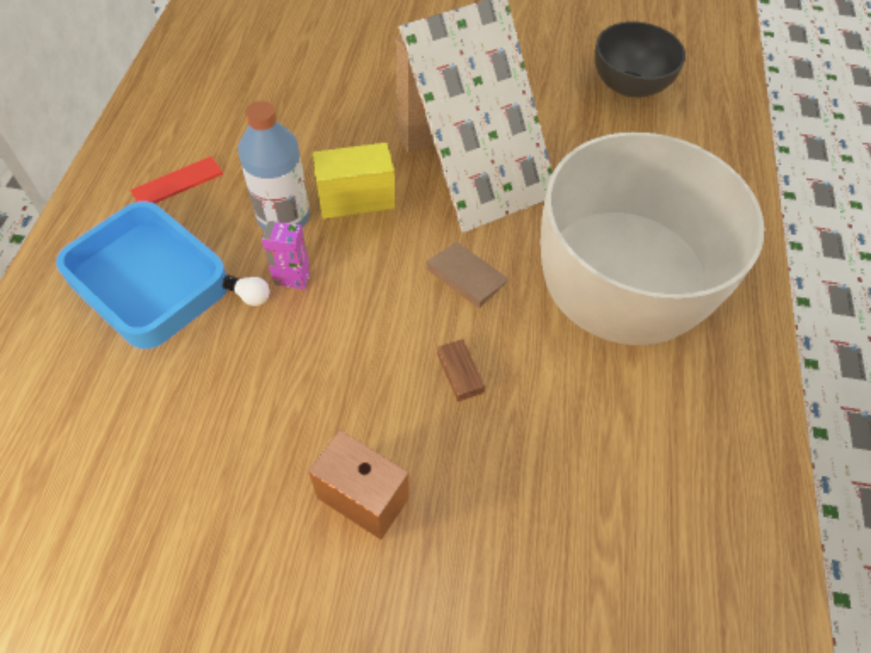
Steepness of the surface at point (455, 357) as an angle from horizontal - 1°
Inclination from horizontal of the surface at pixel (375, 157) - 0°
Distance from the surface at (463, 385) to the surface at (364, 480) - 16.7 cm
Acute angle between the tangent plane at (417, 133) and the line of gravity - 0°
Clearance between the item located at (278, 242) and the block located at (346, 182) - 8.0 cm
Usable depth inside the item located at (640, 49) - 5.7 cm
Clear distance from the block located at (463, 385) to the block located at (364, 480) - 11.5 cm
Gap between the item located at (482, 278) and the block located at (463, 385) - 5.4 cm
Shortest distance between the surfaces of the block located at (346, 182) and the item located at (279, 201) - 1.4 cm
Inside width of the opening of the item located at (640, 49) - 11.5 cm
